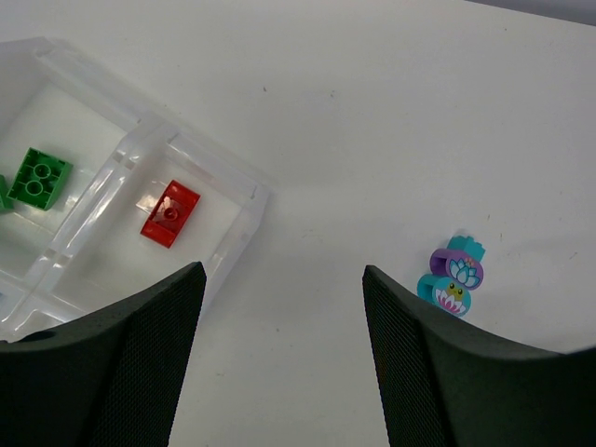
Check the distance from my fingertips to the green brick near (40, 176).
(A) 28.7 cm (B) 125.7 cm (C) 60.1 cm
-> (A)
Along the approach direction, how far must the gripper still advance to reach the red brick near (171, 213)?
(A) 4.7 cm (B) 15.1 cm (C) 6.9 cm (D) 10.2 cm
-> (B)
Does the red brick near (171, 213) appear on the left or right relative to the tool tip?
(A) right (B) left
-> (B)
